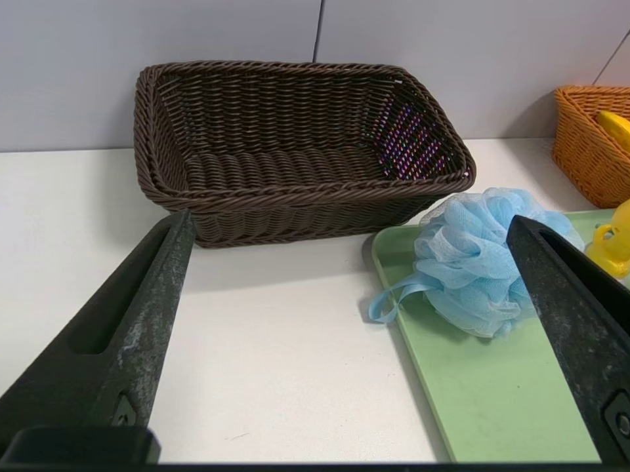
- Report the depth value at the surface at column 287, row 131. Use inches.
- 19.5in
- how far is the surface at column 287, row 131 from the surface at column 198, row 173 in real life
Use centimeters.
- 11.4cm
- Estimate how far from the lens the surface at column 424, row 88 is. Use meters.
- 0.462m
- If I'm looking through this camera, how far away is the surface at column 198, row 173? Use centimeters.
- 45.9cm
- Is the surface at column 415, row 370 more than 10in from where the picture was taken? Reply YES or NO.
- YES
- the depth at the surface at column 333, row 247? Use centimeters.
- 43.2cm
